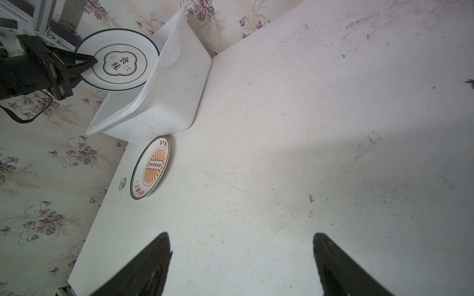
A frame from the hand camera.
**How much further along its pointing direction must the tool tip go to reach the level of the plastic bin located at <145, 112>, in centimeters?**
Approx. 31.7 cm.

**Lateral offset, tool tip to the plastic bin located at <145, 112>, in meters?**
Left 0.214 m.

